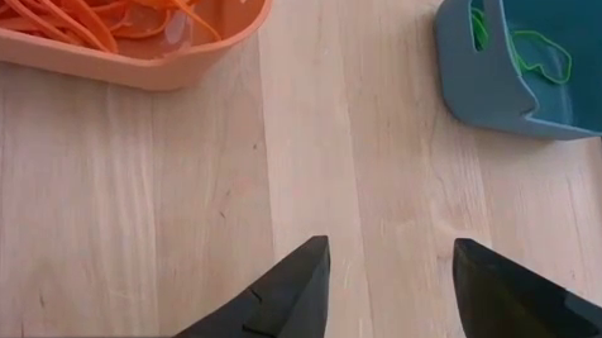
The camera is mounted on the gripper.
With pixel x increasing to the right, is the image centre's x minus the orange basket at column 163, row 62's x-coordinate negative or positive? -> positive
Would the teal basket at column 543, row 53 be cut away before the middle if you cropped the photo bit by bit from its right side? -> yes
